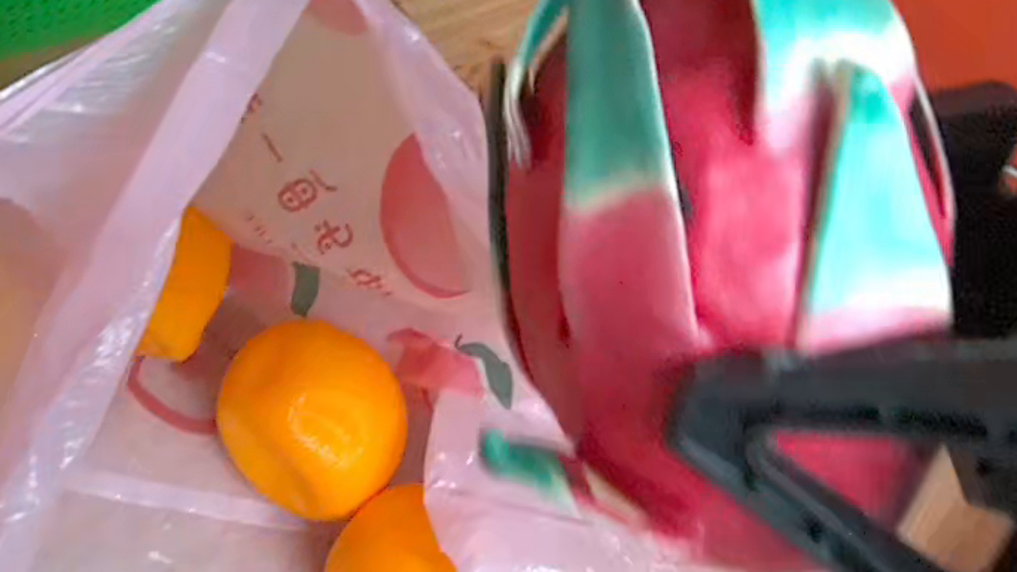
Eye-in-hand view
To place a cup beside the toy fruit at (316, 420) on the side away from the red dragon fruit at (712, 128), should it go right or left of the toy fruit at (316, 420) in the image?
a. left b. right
a
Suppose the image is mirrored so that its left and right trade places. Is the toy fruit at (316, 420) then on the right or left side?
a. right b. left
a
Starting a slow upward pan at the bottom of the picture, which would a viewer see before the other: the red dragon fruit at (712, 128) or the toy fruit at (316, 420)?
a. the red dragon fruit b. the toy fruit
b
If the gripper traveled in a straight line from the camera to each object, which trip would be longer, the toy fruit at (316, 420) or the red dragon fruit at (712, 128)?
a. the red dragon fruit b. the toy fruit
b
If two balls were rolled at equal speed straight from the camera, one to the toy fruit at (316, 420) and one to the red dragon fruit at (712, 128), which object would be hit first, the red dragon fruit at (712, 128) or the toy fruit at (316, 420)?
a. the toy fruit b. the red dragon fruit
b
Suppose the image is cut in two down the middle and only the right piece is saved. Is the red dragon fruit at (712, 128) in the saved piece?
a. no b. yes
b
